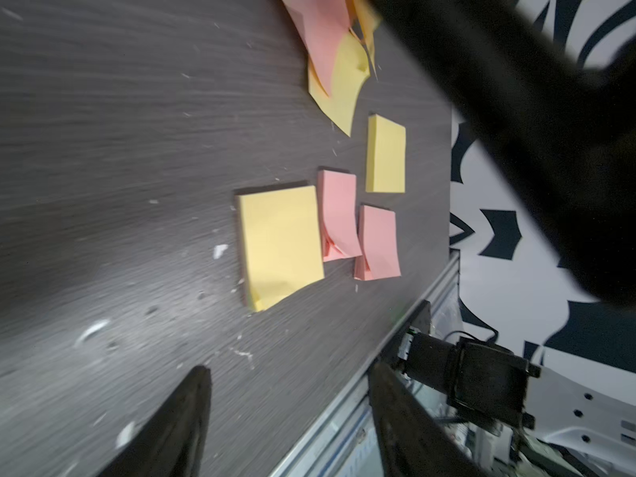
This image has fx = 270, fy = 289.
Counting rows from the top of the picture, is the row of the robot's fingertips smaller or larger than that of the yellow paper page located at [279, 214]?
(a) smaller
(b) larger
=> (b)
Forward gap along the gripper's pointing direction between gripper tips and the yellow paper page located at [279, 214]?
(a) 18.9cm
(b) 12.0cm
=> (b)
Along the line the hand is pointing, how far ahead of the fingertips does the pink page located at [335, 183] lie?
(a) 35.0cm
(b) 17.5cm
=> (b)
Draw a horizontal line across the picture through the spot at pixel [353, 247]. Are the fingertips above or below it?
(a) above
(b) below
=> (b)
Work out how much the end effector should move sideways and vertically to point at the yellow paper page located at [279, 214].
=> left: 0.4cm and up: 0.8cm
